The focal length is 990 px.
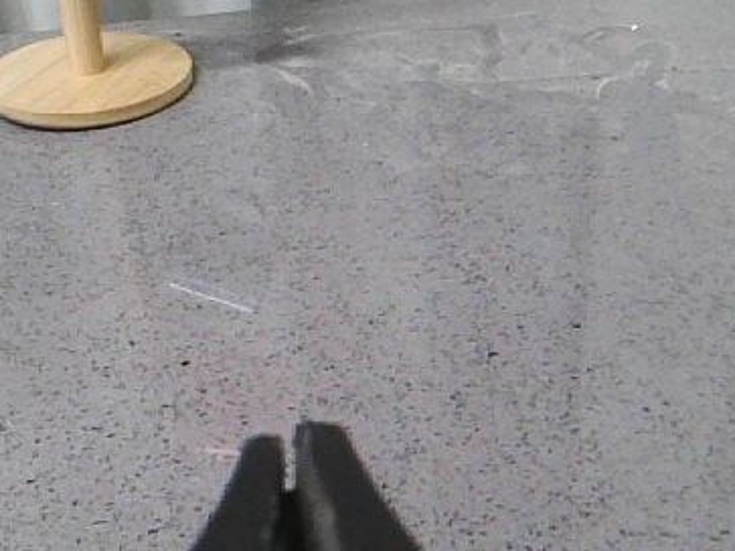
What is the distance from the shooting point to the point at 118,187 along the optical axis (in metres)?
0.49

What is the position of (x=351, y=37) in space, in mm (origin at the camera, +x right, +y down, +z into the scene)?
(-11, -158, 653)

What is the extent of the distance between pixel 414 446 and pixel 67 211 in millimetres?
231

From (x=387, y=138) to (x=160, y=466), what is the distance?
254mm

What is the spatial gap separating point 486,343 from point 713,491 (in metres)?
0.09

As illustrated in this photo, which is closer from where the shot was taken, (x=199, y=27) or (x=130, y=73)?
(x=130, y=73)

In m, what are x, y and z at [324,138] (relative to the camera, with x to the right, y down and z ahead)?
(-0.023, -0.073, 0.523)

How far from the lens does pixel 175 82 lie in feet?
1.87

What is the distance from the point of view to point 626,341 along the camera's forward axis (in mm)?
363

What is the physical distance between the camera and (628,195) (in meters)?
0.45

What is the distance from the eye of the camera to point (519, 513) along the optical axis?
29.6 cm

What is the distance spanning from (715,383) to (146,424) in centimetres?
19.1

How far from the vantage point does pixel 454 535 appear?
29.0 centimetres

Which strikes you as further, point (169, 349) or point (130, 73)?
point (130, 73)

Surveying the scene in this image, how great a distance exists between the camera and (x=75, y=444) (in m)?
0.33

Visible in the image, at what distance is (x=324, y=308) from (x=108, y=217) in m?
0.13

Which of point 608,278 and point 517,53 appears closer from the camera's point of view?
point 608,278

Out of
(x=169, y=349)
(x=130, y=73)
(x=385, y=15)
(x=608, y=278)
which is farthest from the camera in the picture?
(x=385, y=15)

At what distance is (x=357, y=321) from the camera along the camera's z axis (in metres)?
0.38

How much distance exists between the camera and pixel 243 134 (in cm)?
53.0

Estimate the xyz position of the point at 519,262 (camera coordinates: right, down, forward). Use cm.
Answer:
(6.2, -0.6, 41.0)

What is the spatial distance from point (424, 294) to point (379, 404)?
68 millimetres

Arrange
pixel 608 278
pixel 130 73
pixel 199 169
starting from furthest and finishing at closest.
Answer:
1. pixel 130 73
2. pixel 199 169
3. pixel 608 278
